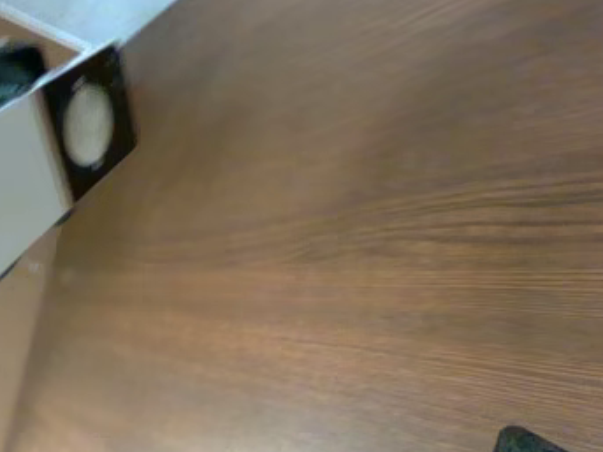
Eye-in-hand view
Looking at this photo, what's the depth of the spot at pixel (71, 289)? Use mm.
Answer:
The depth is 829 mm.
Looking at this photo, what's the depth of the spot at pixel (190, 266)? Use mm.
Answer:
The depth is 583 mm.
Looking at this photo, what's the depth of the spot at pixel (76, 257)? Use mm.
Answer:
The depth is 856 mm.
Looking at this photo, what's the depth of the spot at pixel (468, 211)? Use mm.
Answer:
The depth is 360 mm.
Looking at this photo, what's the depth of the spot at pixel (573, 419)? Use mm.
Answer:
The depth is 282 mm.
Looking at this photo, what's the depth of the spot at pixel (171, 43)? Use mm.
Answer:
The depth is 805 mm.
